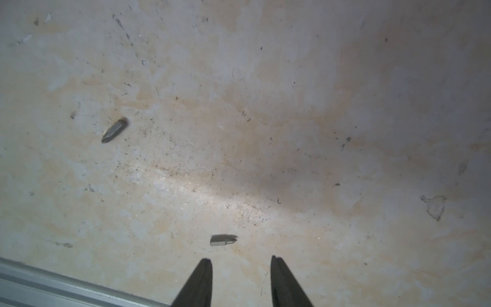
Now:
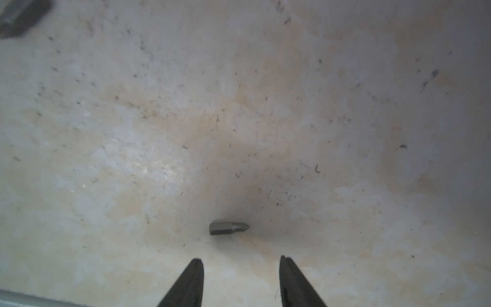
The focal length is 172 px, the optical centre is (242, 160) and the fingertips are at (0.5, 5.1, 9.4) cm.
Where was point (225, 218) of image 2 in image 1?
[221, 234]
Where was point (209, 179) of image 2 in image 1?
[209, 209]
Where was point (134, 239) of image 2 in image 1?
[164, 248]
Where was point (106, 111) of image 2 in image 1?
[151, 173]
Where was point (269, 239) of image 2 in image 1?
[251, 249]
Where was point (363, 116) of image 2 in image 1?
[304, 167]
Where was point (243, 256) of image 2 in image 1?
[234, 261]
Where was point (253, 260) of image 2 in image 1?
[241, 264]
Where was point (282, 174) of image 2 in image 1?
[256, 205]
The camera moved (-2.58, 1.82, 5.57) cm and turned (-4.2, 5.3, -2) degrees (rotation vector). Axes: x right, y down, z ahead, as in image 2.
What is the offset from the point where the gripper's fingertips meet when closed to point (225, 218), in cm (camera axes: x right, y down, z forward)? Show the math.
In image 1: (221, 234)
Lens distortion: small
Corrected for the turn = (221, 234) rotated by (4.2, -5.3, 2) degrees = (203, 220)
Parallax in x = 203 - 225 = -22 px
Pixels from centre = 203 - 242 = -39 px
Depth = (focal length * move right - pixels from centre * move ahead) / parallax = (172 * (-2.58) - (-39) * 5.57) / (-22) = (-443.76 - (-217.23)) / (-22) = -226.53 / (-22) = 10.3 cm
Right of the camera ≈ -1.0 cm
Down from the camera ≈ 3.2 cm
From the fingertips = (right, down, depth) - fingertips = (-1.0, 3.2, 10.3) - (0.5, 5.1, 9.4) = (-1.5, -1.9, 0.9) cm
Between the fingers? no
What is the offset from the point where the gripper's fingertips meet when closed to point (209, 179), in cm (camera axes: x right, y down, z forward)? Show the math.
In image 1: (209, 209)
Lens distortion: small
Corrected for the turn = (209, 209) rotated by (4.2, -5.3, 2) degrees = (191, 195)
Parallax in x = 191 - 209 = -18 px
Pixels from centre = 191 - 242 = -51 px
Depth = (focal length * move right - pixels from centre * move ahead) / parallax = (172 * (-2.58) - (-51) * 5.57) / (-18) = (-443.76 - (-284.07)) / (-18) = -159.69 / (-18) = 8.9 cm
Right of the camera = (x - centre x) * depth / focal length = (209 - 242) * 8.9 / 172 = -1.7 cm
Down from the camera = (y - centre y) * depth / focal length = (179 - 160) * 8.9 / 172 = 1.0 cm
From the fingertips = (right, down, depth) - fingertips = (-1.7, 1.0, 8.9) - (0.5, 5.1, 9.4) = (-2.2, -4.1, -0.5) cm
Between the fingers? no
